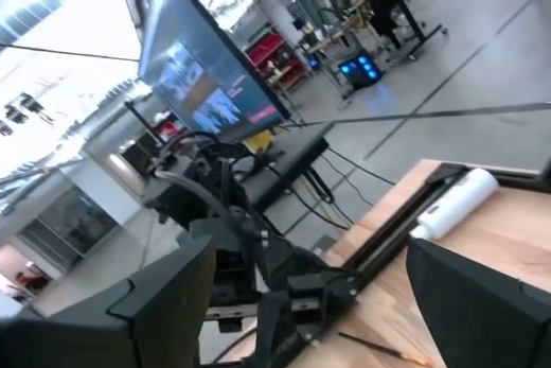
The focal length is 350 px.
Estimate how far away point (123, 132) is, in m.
4.778
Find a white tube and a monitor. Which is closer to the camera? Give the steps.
White tube: at (476, 186), depth ≈ 56.8 cm
Monitor: at (198, 73), depth ≈ 94.6 cm
Comparison: 56.8 < 94.6
Answer: white tube
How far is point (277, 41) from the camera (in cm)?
491.0
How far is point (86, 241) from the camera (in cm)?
488.5
